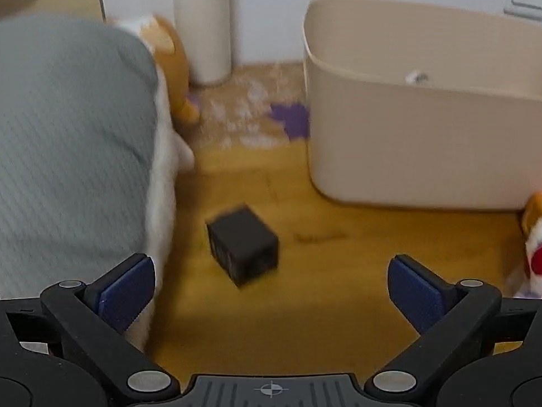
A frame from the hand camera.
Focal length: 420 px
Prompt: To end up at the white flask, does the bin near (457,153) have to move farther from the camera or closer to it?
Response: farther

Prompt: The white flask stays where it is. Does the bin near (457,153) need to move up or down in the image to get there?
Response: up

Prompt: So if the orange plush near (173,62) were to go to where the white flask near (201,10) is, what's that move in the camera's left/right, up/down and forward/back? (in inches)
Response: right by 0.5, then up by 3.0, then forward by 2.7

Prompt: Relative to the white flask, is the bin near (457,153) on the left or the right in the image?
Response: right

